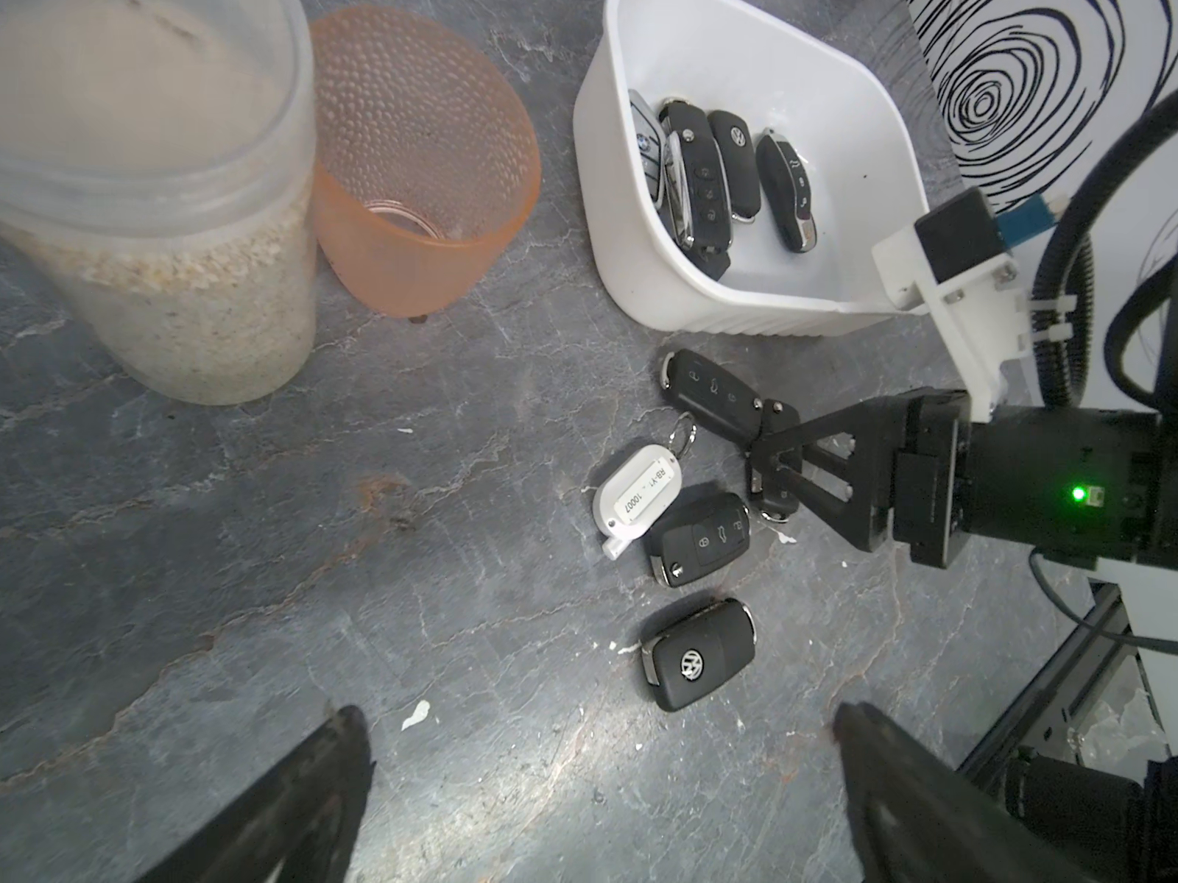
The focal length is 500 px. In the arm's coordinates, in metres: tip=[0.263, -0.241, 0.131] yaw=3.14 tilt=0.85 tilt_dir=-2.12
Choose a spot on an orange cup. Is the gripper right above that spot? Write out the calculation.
Orange cup: at (428, 149)
Spot straight below the gripper: (444, 645)
Offset right in the image ≈ -0.026 m
Offset up in the image ≈ 0.179 m
Image right, in the arm's axes = (cos(yaw), sin(yaw)) = (cos(3.14), sin(3.14)) = (-1.000, 0.002)
Image up, in the arm's axes = (-sin(yaw), cos(yaw)) = (-0.002, -1.000)
Move = offset right × image right + offset up × image up = -0.026 × (-1.000, 0.002) + 0.179 × (-0.002, -1.000) = (0.026, -0.179) m
Goal = tip + move = (0.263, -0.241) + (0.026, -0.179) = (0.289, -0.420) m
Distance to move = √(0.026² + (-0.179)²) = 0.181 m
Lined up (within 0.02 m)? 0.181 ≥ 0.02, so no
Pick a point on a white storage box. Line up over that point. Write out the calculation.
White storage box: at (713, 53)
Spot straight below the gripper: (444, 645)
Offset right in the image ≈ 0.127 m
Offset up in the image ≈ 0.306 m
Image right, in the arm's axes = (cos(yaw), sin(yaw)) = (cos(3.14), sin(3.14)) = (-1.000, 0.002)
Image up, in the arm's axes = (-sin(yaw), cos(yaw)) = (-0.002, -1.000)
Move = offset right × image right + offset up × image up = 0.127 × (-1.000, 0.002) + 0.306 × (-0.002, -1.000) = (-0.128, -0.306) m
Goal = tip + move = (0.263, -0.241) + (-0.128, -0.306) = (0.135, -0.547) m
Distance to move = √((-0.128)² + (-0.306)²) = 0.332 m
Lined up before moving (within 0.02 m)? 0.332 ≥ 0.02, so no
